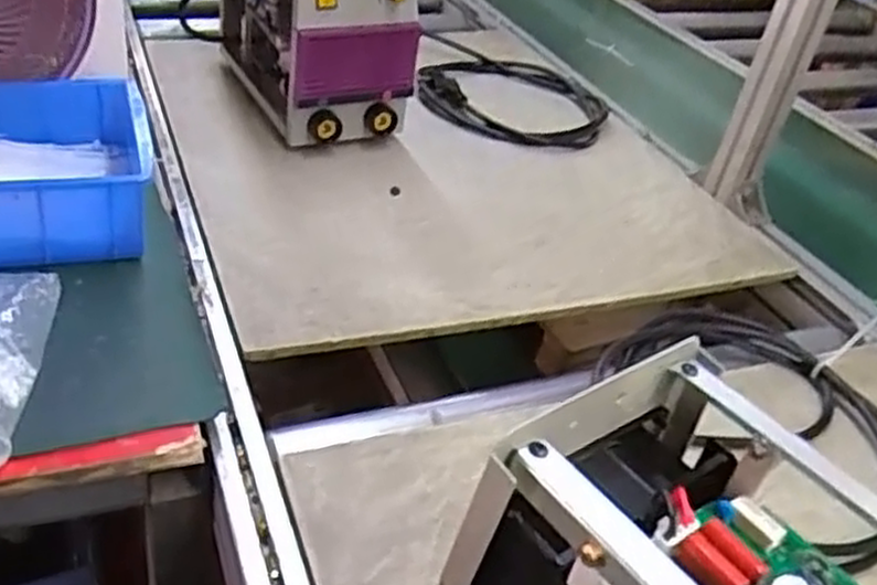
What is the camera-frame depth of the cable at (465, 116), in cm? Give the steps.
Opposite edges: (417, 72), (601, 130)
Real size parallel to the image plane ≈ 27.4 cm
Apparent size = sqrt((601 - 417)^2 + (130 - 72)^2) = 193 px
Focal length ≈ 830 px
Depth = focal length * real size / apparent size = 830 * 27.4 / 193 = 117.8 cm
